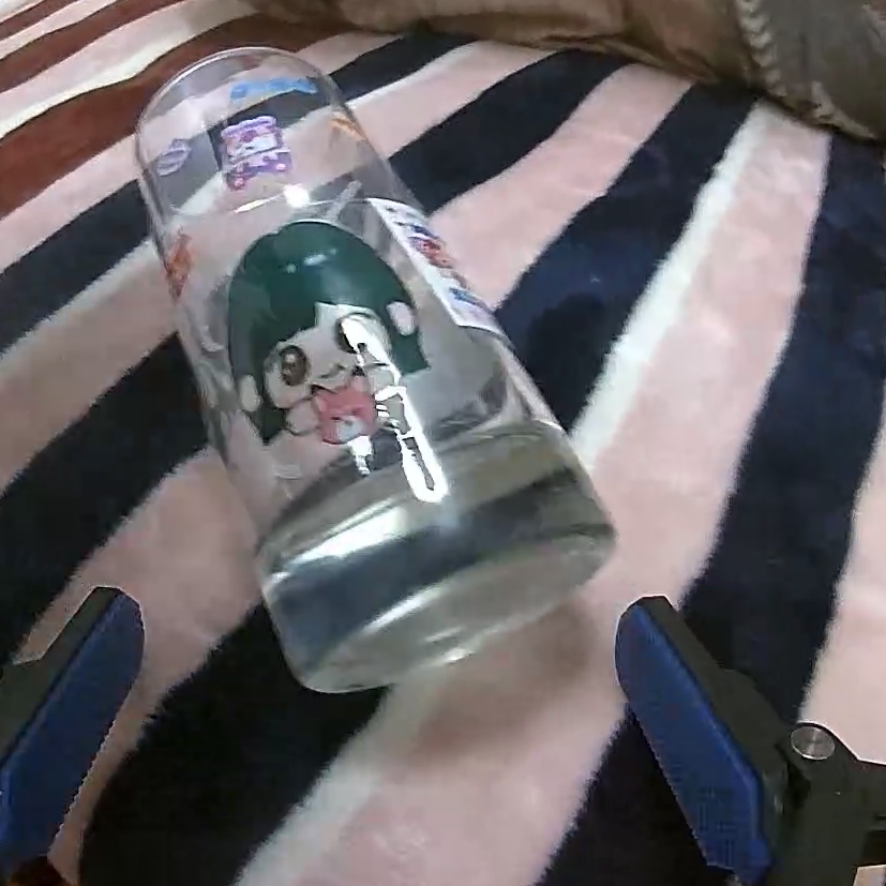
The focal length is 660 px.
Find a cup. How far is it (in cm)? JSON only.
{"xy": [353, 378], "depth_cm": 9.6}
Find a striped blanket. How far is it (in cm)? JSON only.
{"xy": [749, 507], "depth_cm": 12.7}
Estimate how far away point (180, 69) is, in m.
0.287
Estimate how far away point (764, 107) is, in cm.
25.2
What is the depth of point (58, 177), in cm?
22.5
